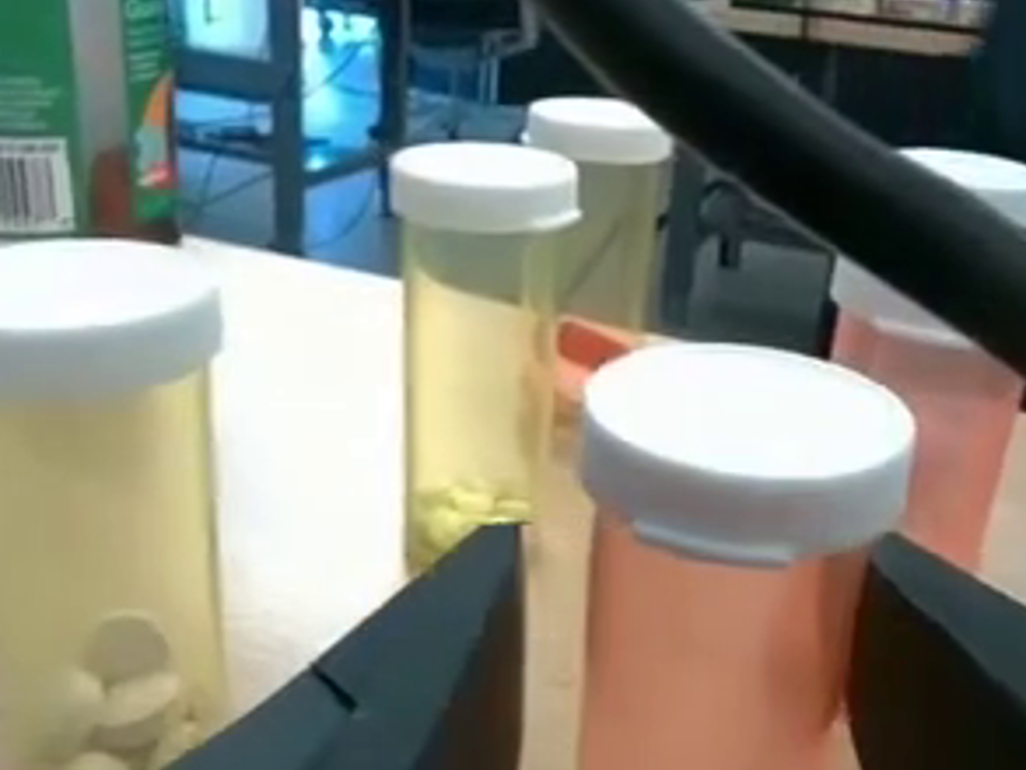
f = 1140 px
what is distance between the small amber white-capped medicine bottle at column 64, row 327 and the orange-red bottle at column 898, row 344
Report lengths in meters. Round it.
Roughly 0.09 m
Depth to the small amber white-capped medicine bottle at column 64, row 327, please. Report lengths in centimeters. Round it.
Roughly 9 cm
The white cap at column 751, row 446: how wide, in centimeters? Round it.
Roughly 3 cm
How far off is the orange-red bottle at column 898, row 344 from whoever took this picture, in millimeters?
Roughly 131 mm
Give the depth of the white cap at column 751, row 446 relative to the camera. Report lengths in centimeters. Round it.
Roughly 9 cm
